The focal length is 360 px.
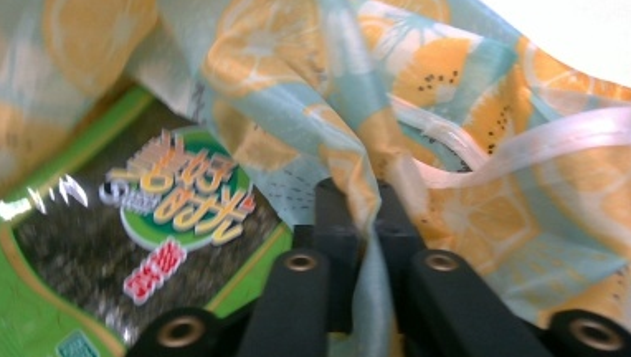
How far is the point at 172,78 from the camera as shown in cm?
13.1

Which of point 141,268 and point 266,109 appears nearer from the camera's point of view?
point 266,109

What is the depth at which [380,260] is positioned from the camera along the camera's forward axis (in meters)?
0.08

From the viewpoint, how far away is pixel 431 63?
0.14 metres

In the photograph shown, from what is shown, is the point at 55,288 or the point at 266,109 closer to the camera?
the point at 266,109

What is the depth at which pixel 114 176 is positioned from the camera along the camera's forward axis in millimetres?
125

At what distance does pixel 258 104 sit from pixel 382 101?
37 mm

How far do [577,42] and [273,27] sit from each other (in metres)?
0.15

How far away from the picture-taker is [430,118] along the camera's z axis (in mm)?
125

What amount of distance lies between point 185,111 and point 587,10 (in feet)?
0.64

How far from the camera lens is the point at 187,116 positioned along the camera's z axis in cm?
12.9

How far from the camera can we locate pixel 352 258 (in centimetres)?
7.6

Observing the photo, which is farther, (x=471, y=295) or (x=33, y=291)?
(x=33, y=291)

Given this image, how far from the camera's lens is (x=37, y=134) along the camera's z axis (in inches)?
5.29

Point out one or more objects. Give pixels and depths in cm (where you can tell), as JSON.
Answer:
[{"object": "white drawstring", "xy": [550, 134]}, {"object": "pack", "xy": [137, 258], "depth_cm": 12.4}]

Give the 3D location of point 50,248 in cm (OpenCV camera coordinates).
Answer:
(-9.4, 2.5, 12.7)

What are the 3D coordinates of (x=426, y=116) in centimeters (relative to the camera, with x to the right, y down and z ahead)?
(3.9, -2.2, 12.5)

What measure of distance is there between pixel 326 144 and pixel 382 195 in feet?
0.06
